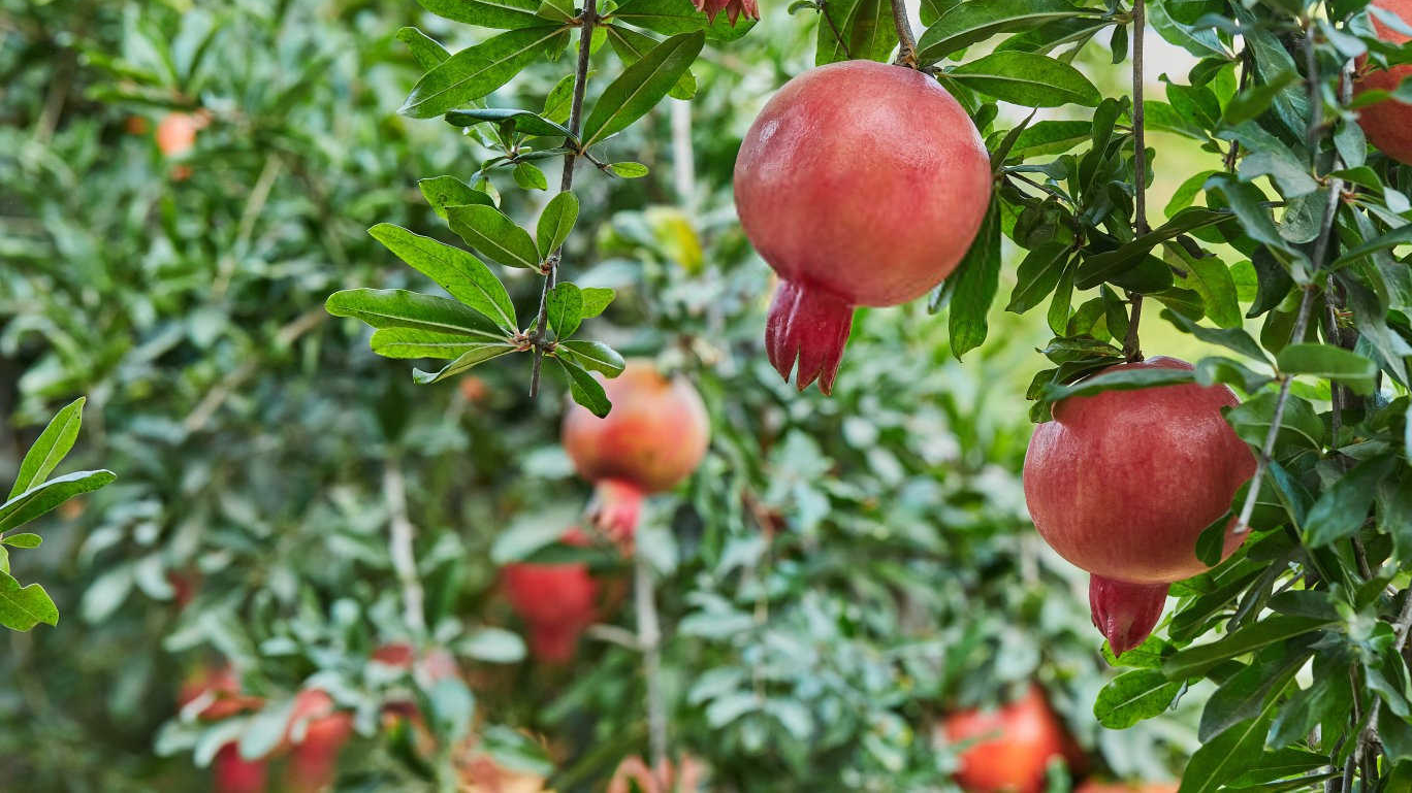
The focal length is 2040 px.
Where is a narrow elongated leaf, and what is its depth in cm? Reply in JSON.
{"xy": [478, 71], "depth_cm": 72.8}
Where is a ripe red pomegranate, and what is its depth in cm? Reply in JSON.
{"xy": [856, 201], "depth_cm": 61.9}
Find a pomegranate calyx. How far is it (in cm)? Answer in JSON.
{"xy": [808, 333], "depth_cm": 65.3}
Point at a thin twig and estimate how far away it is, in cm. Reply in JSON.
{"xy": [1138, 138], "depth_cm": 67.3}
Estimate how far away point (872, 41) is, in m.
0.742
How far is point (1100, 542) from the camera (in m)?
0.645
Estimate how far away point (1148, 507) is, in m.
0.634
